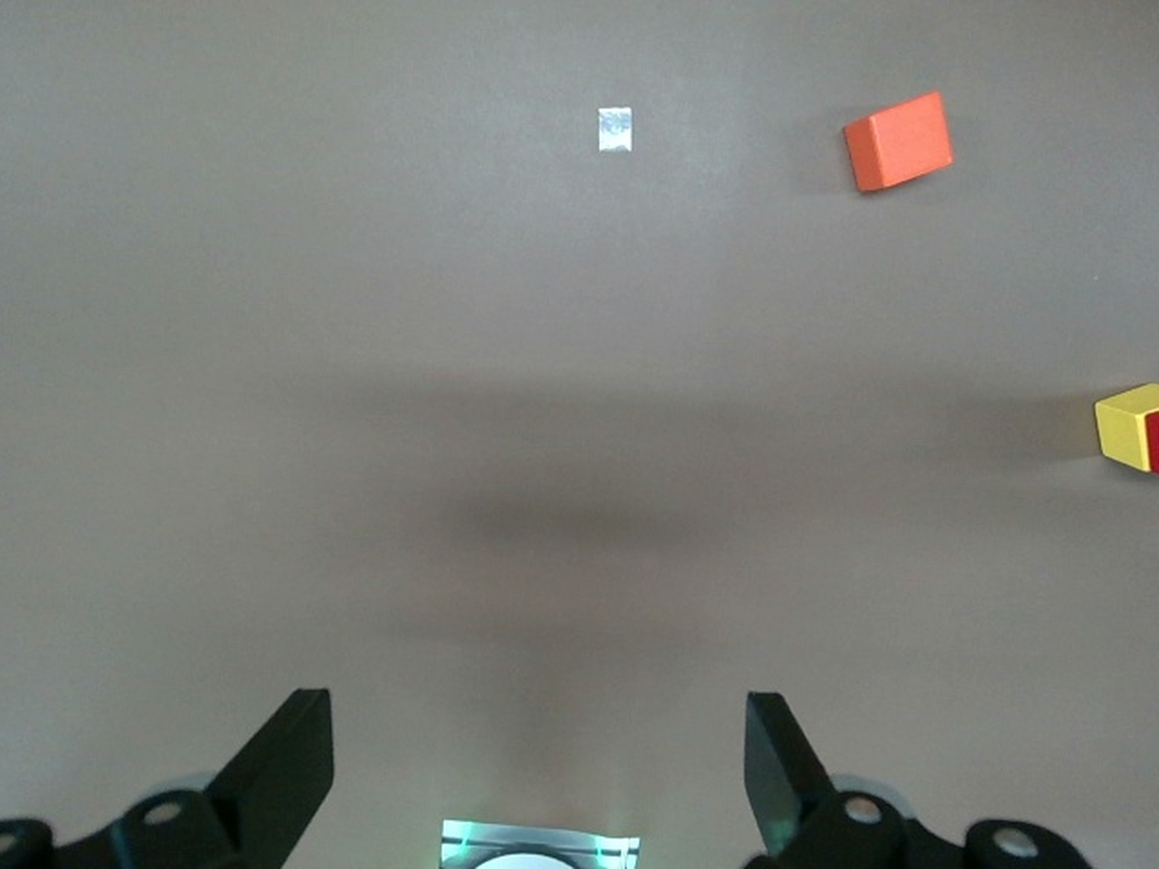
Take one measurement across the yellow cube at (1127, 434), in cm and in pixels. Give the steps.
Real size ≈ 5.8 cm
Opposite edges: (1127, 391), (1127, 464)
Apparent size = 464 - 391 = 73 px
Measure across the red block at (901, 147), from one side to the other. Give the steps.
Real size ≈ 5.0 cm
Opposite edges: (887, 107), (912, 177)
Apparent size = sqrt((912 - 887)^2 + (177 - 107)^2) = 74 px
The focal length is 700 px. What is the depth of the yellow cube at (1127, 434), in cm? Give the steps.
Depth = focal length * real size / apparent size = 700 * 5.8 / 73 = 55.6 cm
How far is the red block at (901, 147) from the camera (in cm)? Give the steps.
Depth = focal length * real size / apparent size = 700 * 5.0 / 74 = 47.3 cm
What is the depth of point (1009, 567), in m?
0.611
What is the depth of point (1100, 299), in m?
0.552
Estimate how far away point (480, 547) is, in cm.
60.4
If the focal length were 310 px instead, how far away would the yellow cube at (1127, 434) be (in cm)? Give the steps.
Depth = focal length * real size / apparent size = 310 * 5.8 / 73 = 24.6 cm
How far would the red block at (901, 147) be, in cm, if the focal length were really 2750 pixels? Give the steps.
Depth = focal length * real size / apparent size = 2750 * 5.0 / 74 = 185.8 cm
